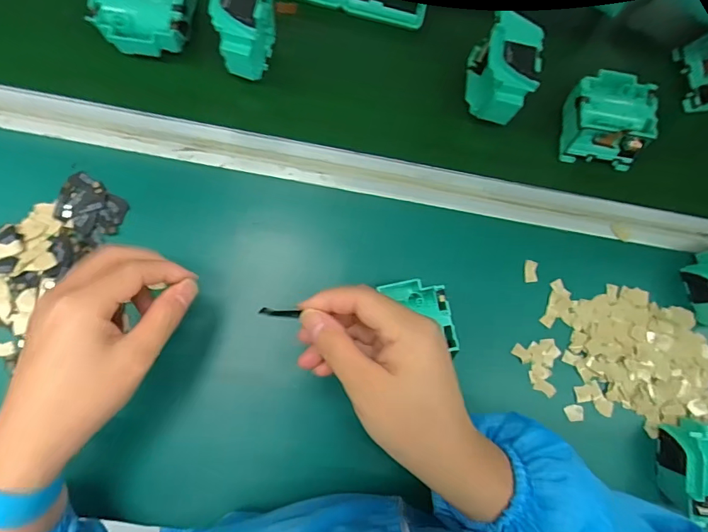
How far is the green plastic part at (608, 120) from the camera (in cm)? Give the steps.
Endpoints: (614, 71), (614, 170)
Actual size ~ 9.5 cm
Apparent size = 170 - 71 = 99 px
Focal length ~ 450 px
Distance from the camera = focal length * actual size / apparent size = 450 * 9.5 / 99 = 43.2 cm
